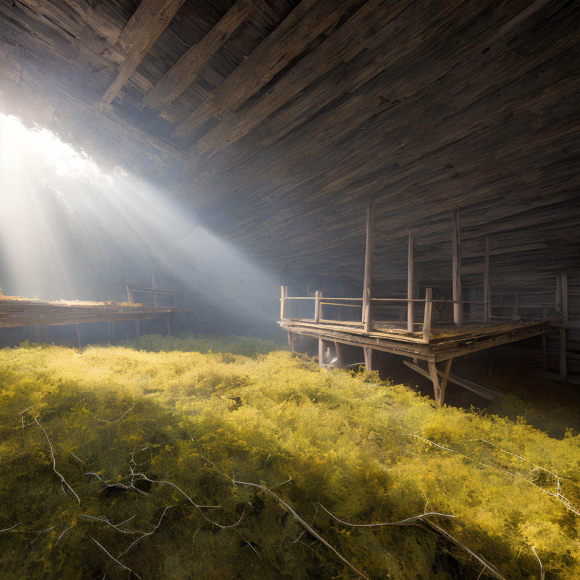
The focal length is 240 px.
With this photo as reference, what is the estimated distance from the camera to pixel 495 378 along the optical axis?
8.61m

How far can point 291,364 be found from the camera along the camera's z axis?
23.3 feet

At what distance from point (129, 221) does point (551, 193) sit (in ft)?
85.4

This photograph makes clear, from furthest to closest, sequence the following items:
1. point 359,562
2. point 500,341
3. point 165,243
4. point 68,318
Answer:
point 165,243 → point 68,318 → point 500,341 → point 359,562

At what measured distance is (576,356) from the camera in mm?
9977

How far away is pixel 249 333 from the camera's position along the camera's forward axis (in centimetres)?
1902

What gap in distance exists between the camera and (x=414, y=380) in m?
7.26

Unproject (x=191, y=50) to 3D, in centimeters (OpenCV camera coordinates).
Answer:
(-116, -282, 278)

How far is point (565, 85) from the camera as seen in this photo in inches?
119

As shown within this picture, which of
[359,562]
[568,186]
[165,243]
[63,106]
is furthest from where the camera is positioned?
[165,243]

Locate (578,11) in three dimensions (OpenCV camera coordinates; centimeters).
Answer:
(283, -272, 231)

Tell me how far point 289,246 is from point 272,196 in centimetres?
483

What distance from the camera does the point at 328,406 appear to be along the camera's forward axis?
14.8 ft

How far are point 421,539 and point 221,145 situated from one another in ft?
19.7

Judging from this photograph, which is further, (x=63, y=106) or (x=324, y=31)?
(x=63, y=106)

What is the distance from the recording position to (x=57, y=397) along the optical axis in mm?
3922

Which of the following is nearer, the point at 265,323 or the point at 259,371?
the point at 259,371

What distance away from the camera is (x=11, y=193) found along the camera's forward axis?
59.7 feet

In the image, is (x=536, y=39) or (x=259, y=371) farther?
(x=259, y=371)

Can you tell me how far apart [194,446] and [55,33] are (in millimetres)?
5322

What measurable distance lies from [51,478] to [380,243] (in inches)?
384

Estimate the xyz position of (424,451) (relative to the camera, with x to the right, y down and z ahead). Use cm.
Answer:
(192, 230, 336)

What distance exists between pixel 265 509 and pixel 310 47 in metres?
5.21
